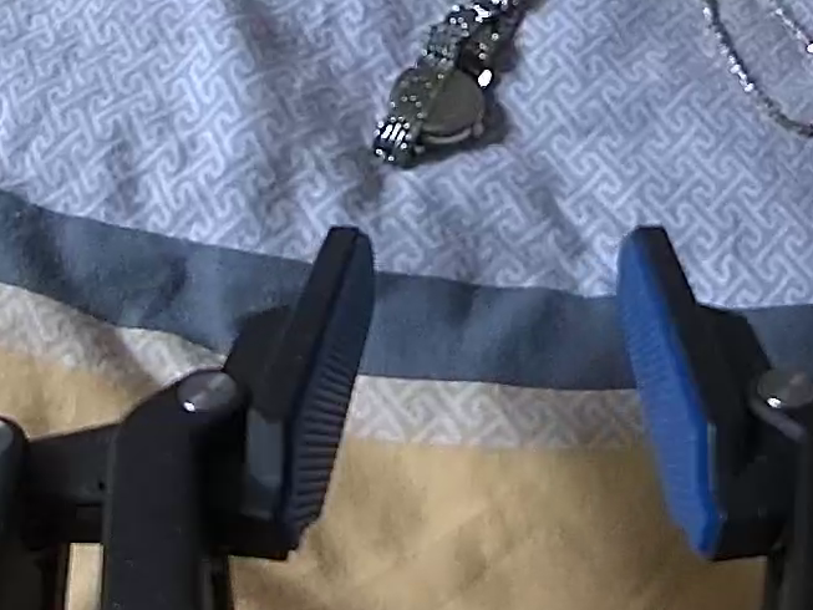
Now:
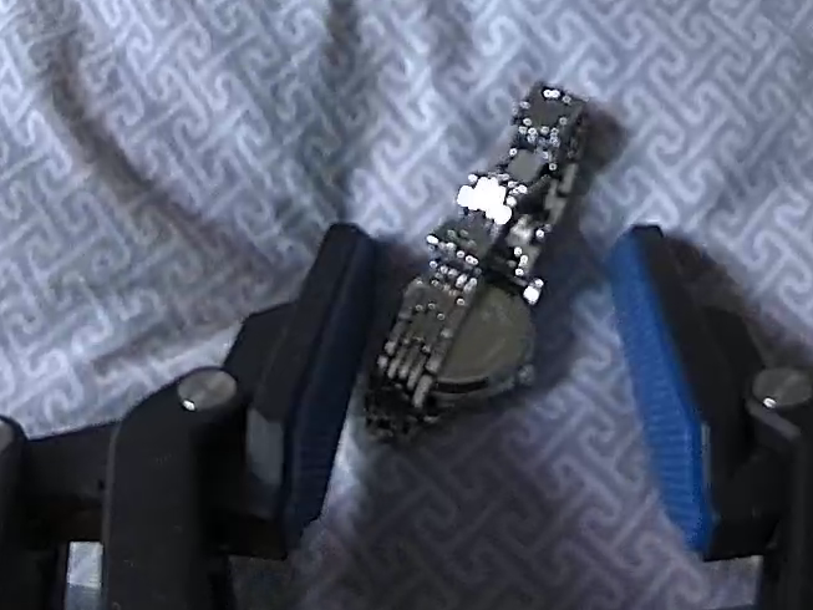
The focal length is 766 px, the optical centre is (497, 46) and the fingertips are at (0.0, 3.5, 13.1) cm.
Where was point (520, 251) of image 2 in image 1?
[483, 46]
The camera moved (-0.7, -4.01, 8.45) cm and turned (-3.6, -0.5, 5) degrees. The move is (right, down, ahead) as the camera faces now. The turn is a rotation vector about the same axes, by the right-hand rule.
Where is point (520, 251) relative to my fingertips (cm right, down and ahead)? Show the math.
Same point in image 1: (483, 46)
Lens distortion: small
Without the rotation = (483, 46) rotated by (3.6, 0.5, -5) degrees = (488, -1)
Shift in y = -1 - 251 = -252 px
Pixels from centre = -1 - 46 = -47 px
Depth = (focal length * move down - pixels from centre * move ahead) / shift = (766 * (-4.01) - (-47) * 8.45) / (-252) = (-3071.66 - (-397.15)) / (-252) = -2674.51 / (-252) = 10.6 cm
Right of the camera = (x - centre x) * depth / focal length = (520 - 497) * 10.6 / 766 = 0.3 cm
Down from the camera = (y - centre y) * depth / focal length = (251 - 46) * 10.6 / 766 = 2.8 cm
Offset = (right, down, depth) - fingertips = (0.3, 2.8, 10.6) - (0.0, 3.5, 13.1) = (0.3, -0.7, -2.5) cm
Between the fingers? maybe
